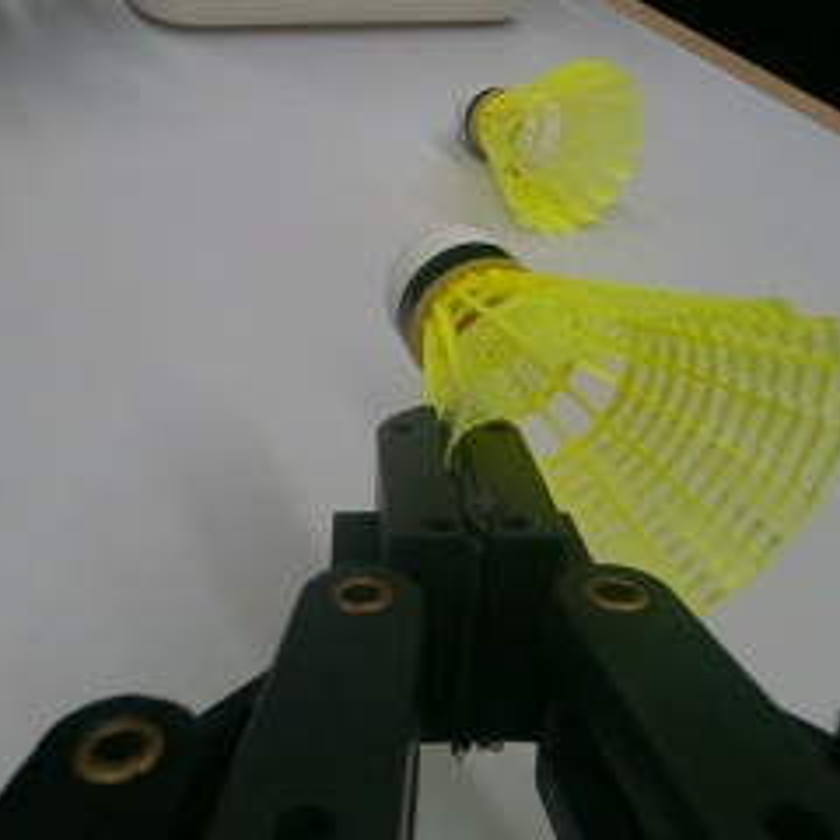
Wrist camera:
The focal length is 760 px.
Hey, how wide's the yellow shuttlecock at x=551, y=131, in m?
0.060 metres
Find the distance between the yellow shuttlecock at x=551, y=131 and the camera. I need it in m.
0.316 metres
